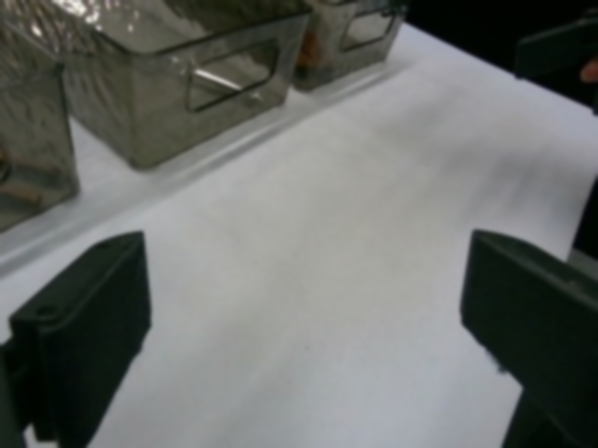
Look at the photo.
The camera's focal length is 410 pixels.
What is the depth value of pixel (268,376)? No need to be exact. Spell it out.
one hundred eighty-one millimetres

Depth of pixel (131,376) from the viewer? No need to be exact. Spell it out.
one hundred sixty-six millimetres

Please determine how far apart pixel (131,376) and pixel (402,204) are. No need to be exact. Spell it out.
two hundred four millimetres

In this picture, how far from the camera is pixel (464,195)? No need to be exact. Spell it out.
three hundred fifteen millimetres

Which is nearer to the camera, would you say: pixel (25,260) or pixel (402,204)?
pixel (25,260)

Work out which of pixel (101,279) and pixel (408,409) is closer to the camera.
pixel (101,279)

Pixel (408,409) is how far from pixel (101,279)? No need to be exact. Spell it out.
one hundred sixty-three millimetres

